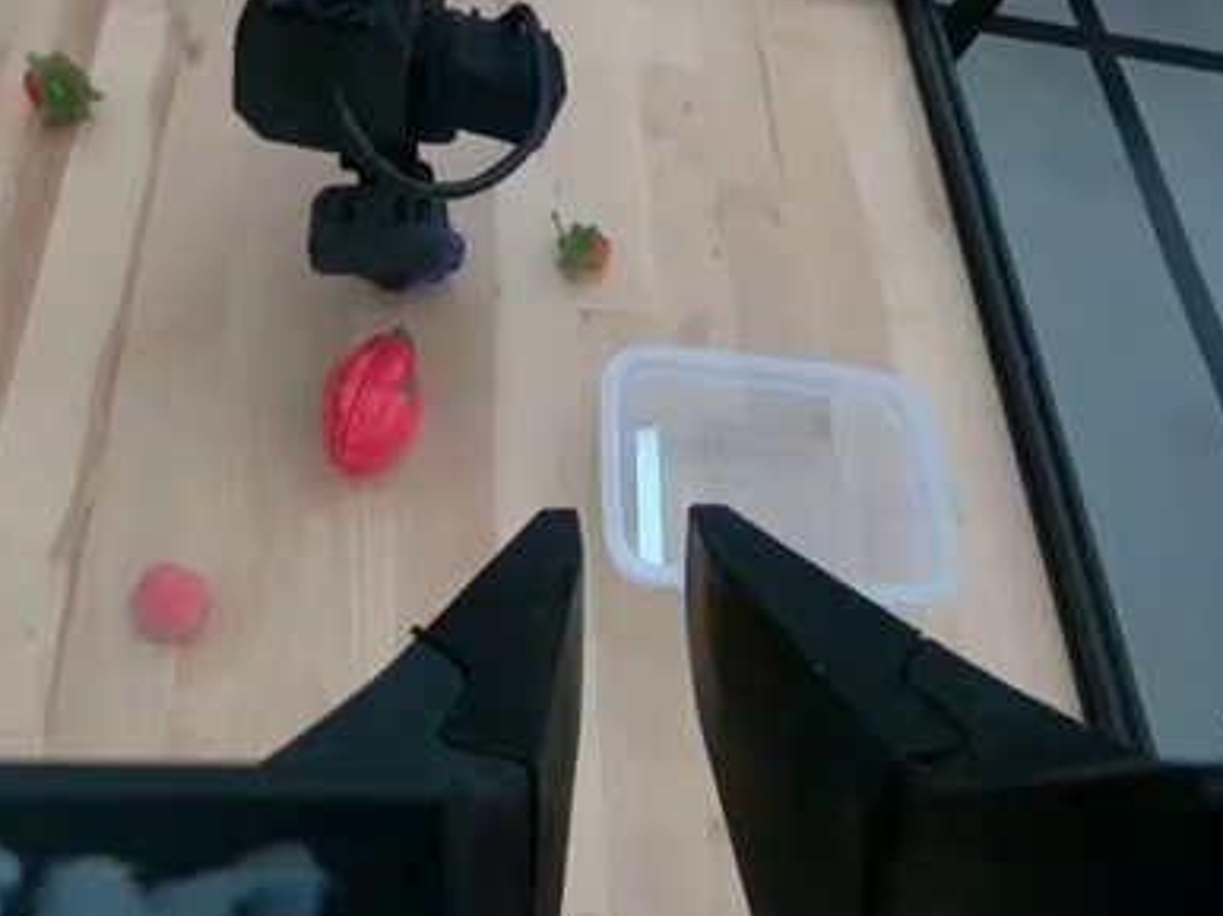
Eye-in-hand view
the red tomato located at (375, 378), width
Approx. 4.4 cm

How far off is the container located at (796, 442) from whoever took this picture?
Approx. 56.1 cm

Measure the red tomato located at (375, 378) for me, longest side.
Approx. 6.3 cm

